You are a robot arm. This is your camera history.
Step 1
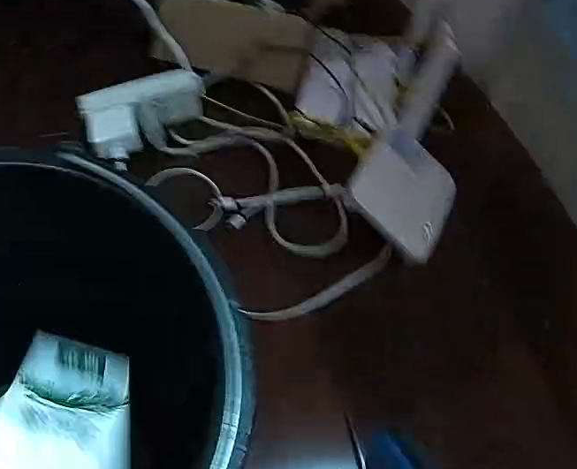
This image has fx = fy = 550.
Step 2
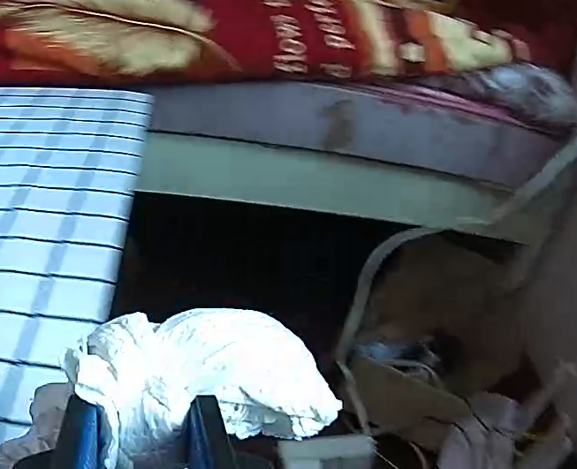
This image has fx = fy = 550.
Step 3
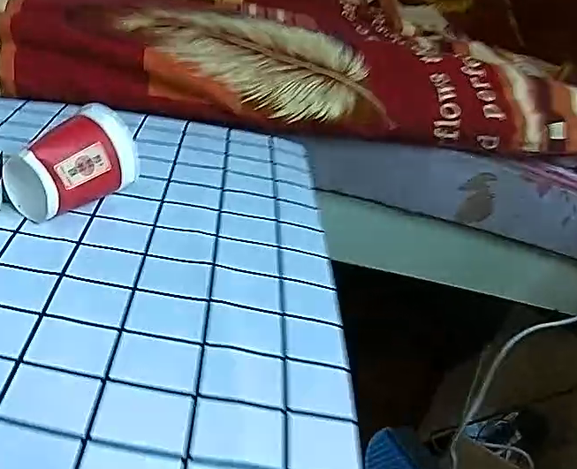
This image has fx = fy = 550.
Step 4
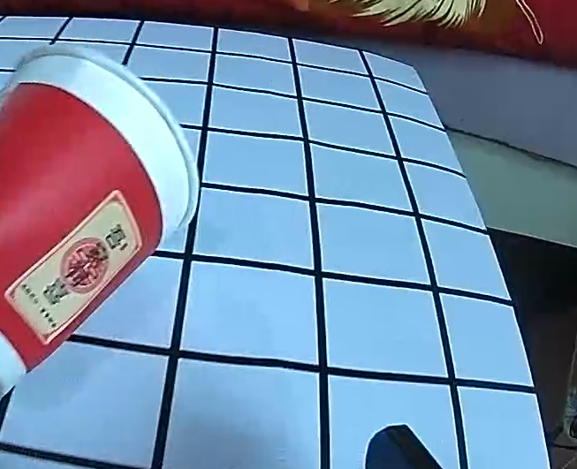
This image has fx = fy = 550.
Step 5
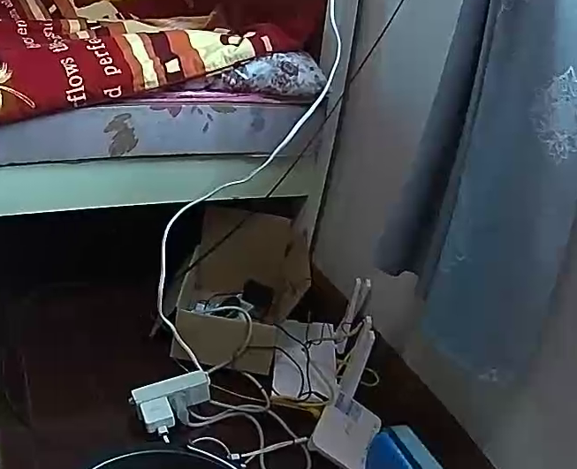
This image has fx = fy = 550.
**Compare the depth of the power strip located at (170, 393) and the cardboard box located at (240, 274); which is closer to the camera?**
Closer: the power strip

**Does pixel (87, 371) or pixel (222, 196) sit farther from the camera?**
The more distant is pixel (222, 196).

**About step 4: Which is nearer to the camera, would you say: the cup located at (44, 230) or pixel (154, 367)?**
Looks like the cup located at (44, 230).

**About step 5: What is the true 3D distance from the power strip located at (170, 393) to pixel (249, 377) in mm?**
Close to 187 millimetres.

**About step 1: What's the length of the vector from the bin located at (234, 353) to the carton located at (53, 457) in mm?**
Looks like 143 millimetres.

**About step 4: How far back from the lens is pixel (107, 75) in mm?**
121 millimetres, roughly.

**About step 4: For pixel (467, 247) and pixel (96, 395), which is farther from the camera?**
Pixel (467, 247), I'd say.

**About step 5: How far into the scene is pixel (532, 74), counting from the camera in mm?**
It's about 566 millimetres away.

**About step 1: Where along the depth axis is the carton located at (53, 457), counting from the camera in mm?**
269 millimetres from the camera.

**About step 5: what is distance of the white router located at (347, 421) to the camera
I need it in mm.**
Looks like 905 millimetres.

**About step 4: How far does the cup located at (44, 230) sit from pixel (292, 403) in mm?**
Looks like 87 millimetres.

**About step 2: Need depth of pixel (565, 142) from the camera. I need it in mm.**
Approximately 826 millimetres.

